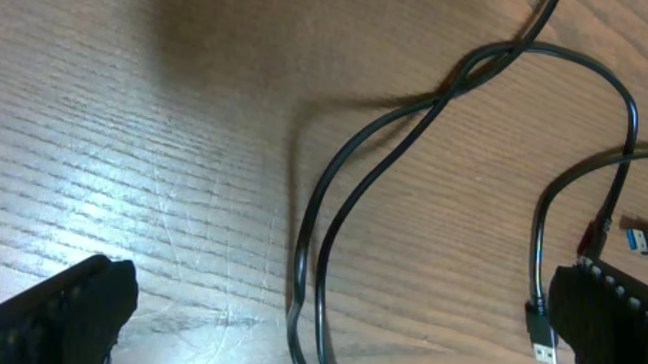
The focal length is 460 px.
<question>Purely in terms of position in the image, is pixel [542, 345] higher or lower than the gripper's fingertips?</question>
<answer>Lower</answer>
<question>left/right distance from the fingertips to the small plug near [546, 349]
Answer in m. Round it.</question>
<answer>Right: 0.12 m</answer>
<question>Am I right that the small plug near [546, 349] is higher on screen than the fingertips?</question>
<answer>No</answer>
